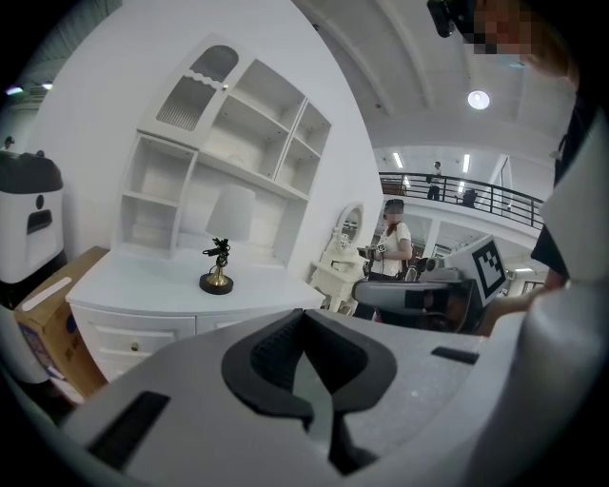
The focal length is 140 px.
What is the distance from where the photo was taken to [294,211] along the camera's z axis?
1.015 meters

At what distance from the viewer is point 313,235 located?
140.8cm

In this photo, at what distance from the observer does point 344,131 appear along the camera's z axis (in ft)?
4.246

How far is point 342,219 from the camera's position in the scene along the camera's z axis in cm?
159.4

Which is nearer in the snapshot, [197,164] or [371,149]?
[197,164]

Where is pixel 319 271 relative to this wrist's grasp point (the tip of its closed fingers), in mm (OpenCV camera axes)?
(145, 238, 1329)

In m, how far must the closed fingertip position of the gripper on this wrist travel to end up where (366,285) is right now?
0.068

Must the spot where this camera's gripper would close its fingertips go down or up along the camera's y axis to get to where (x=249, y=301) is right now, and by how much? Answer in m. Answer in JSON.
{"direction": "down", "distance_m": 0.160}

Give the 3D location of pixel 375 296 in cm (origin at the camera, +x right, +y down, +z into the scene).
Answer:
(7.4, 5.5, 13.5)

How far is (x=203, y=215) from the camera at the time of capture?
2.469ft

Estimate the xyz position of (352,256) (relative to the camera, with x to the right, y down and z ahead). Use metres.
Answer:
(0.668, 0.185, 1.924)

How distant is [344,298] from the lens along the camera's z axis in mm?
1297

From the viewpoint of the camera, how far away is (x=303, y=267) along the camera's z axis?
1443 millimetres

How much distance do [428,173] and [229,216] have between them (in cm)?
551.5

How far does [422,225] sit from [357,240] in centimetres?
288.4

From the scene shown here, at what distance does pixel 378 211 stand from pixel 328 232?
4.329 ft

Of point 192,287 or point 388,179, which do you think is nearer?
point 192,287

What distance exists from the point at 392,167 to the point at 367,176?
3.690 metres

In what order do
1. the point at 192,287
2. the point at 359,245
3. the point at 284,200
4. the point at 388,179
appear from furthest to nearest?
the point at 388,179 → the point at 359,245 → the point at 284,200 → the point at 192,287

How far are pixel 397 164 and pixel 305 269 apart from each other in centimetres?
509.6

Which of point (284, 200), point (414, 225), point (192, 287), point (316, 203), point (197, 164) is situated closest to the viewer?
point (192, 287)

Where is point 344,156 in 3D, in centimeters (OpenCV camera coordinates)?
(44.2, -94.3, 139.3)

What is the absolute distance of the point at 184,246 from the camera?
2.323 feet

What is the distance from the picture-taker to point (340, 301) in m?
1.260

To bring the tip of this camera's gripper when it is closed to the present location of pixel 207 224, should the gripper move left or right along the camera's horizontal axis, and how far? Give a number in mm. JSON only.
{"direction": "left", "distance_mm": 330}

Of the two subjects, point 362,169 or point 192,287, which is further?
point 362,169

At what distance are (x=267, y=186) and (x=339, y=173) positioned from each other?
2.912 feet
